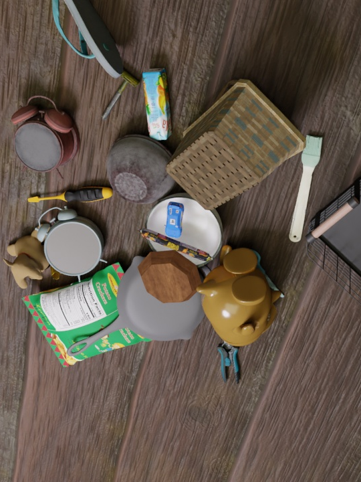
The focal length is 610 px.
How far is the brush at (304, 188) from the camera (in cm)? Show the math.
Opposite edges: (315, 136), (290, 240)
True size across the line of sight: about 19.9 cm
Apparent size = sqrt((315 - 290)^2 + (240 - 136)^2) = 107 px
Depth = focal length * true size / apparent size = 610 * 19.9 / 107 = 113.4 cm
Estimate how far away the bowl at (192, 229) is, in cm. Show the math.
Opposite edges: (144, 226), (222, 226)
True size across the line of sight: about 15.1 cm
Apparent size = 222 - 144 = 78 px
Depth = focal length * true size / apparent size = 610 * 15.1 / 78 = 118.1 cm
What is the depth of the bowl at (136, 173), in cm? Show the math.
Opposite edges: (140, 134), (140, 203)
True size across the line of sight: about 13.0 cm
Apparent size = 203 - 134 = 69 px
Depth = focal length * true size / apparent size = 610 * 13.0 / 69 = 114.9 cm
